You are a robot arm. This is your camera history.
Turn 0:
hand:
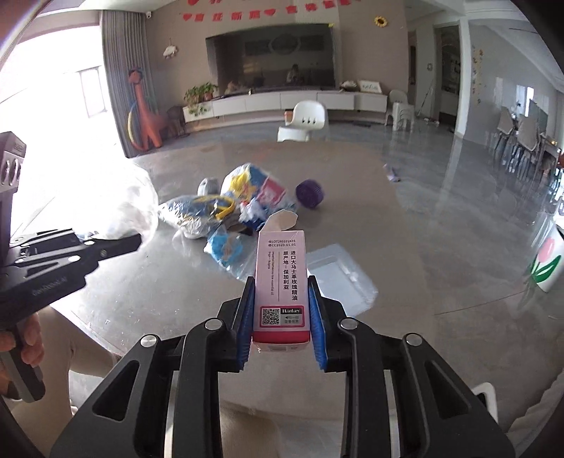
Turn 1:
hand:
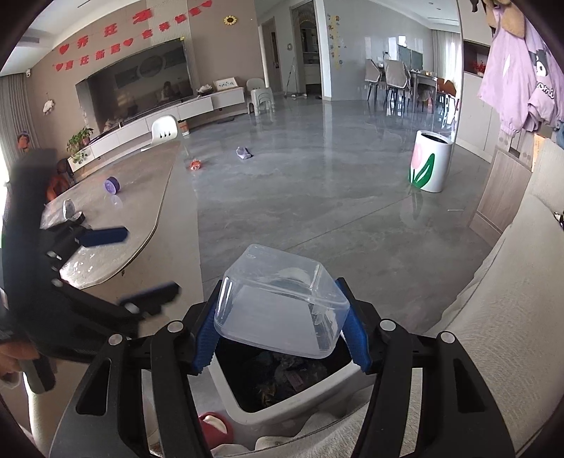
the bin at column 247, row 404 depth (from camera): 0.22 m.
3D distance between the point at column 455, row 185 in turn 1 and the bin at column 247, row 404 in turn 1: 1.54 m.
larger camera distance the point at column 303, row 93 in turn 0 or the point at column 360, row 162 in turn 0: The point at column 303, row 93 in turn 0.
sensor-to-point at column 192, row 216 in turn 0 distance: 0.29 m.
